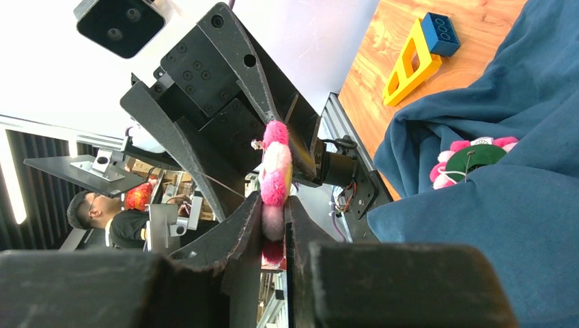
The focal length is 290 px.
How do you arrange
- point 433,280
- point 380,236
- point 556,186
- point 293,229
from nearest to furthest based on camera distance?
1. point 433,280
2. point 293,229
3. point 556,186
4. point 380,236

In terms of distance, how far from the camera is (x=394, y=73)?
479 mm

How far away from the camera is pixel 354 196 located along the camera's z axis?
549mm

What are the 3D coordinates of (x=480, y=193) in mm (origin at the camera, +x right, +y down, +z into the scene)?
(123, 20, 185)

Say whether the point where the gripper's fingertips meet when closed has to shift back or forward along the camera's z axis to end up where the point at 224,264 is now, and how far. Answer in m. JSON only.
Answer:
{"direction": "back", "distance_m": 0.089}

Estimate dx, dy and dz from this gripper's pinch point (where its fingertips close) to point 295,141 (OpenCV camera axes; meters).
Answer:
(0.011, -0.030, 0.016)

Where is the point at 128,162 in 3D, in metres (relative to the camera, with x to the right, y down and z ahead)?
(-0.486, 0.002, 0.897)

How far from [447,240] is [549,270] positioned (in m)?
0.050

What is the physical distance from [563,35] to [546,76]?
0.101 ft

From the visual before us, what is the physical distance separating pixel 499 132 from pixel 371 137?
0.321 metres

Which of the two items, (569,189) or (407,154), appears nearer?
(569,189)

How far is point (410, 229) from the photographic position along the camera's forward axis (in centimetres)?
19.5

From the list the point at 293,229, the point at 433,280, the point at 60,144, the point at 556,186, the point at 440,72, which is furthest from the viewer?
the point at 60,144

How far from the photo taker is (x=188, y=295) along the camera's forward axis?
48 mm

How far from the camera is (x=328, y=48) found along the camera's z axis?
0.734 m

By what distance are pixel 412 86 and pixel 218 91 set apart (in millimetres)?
332

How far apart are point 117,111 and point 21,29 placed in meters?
0.245

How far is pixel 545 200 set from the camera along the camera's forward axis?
0.156 m

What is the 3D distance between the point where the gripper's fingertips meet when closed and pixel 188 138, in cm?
7.6

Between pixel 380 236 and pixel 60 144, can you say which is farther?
pixel 60 144

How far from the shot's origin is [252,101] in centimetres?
17.4

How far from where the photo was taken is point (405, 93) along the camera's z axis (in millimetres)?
454

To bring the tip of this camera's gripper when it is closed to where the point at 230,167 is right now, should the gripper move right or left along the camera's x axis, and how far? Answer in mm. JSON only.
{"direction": "left", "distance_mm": 35}

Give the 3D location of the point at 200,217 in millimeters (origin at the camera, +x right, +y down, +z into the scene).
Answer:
(-278, 178, 944)

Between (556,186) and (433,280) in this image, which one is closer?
(433,280)

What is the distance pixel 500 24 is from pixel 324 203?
0.471 metres

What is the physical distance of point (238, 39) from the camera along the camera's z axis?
17.7 centimetres
